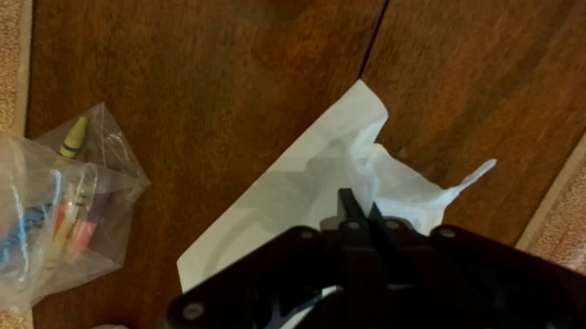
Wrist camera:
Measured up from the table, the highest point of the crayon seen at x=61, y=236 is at 5.2cm.
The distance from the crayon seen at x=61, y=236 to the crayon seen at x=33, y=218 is 2.1cm.
